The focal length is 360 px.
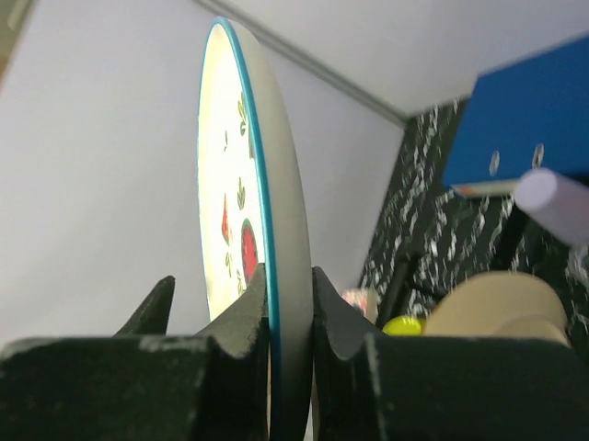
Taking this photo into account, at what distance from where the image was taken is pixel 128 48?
0.790 meters

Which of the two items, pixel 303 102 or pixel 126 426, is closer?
pixel 126 426

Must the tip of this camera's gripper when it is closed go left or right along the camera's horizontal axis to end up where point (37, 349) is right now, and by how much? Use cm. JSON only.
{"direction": "left", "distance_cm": 2.3}

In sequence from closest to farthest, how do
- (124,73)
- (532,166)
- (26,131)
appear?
(532,166)
(26,131)
(124,73)

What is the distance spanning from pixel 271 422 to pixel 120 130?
2.756 ft

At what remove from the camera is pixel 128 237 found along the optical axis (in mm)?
805

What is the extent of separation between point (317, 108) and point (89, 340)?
3.318 ft

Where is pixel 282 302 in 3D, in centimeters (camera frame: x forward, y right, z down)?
(8.6, -0.4, 1.9)

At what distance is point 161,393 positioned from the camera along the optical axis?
3.1 centimetres

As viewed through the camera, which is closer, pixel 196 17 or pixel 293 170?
pixel 293 170

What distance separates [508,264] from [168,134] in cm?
75.7

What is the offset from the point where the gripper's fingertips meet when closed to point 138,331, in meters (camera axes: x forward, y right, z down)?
(0.077, -0.099, 0.048)

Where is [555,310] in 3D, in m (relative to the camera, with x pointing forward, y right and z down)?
(0.299, 0.216, 0.073)

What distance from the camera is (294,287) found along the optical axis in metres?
0.088

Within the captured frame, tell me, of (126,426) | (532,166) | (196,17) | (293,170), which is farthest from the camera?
(196,17)

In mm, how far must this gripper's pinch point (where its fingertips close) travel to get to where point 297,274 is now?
61

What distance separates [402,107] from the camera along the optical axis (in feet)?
3.498

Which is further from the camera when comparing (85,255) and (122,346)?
(85,255)

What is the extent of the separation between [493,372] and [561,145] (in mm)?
692

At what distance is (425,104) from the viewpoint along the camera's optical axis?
3.301 feet

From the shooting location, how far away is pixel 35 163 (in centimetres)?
72.9

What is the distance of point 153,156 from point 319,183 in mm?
431

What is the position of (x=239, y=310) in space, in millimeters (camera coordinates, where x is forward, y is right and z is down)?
(95, -15, 23)

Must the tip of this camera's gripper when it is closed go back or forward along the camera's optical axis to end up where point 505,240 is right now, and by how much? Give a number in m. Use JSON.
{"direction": "forward", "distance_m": 0.475}

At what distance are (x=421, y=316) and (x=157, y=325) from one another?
2.207ft

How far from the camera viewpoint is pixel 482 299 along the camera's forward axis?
0.291m

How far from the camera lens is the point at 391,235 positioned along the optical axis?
97.9cm
